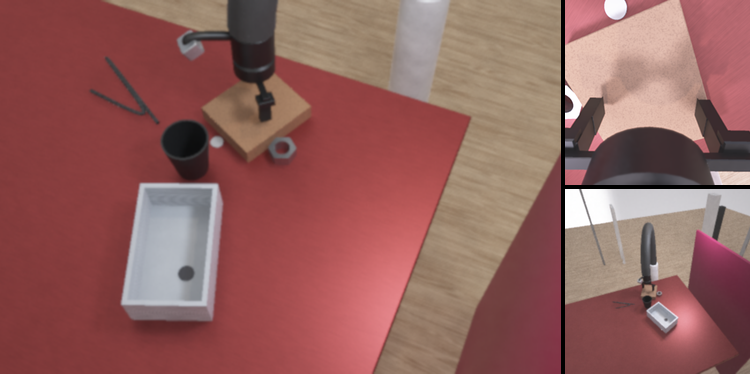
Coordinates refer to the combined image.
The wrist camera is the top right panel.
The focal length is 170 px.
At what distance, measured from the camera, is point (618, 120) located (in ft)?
0.559

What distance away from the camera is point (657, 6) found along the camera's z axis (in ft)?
0.411

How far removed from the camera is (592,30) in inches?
6.39

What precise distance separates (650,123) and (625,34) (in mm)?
88

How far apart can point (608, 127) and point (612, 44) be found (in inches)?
3.39

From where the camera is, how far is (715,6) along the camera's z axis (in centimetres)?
15.0

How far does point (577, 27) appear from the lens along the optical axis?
0.162 meters

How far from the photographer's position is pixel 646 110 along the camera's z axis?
0.538ft

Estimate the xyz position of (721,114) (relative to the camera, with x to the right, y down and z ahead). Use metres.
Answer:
(0.073, 0.026, 0.196)

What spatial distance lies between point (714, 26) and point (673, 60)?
5.4cm

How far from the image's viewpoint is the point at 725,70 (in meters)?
0.174

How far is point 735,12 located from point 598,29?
128 millimetres

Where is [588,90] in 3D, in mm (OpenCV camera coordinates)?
(-65, -2, 157)

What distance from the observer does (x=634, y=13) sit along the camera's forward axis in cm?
15.5
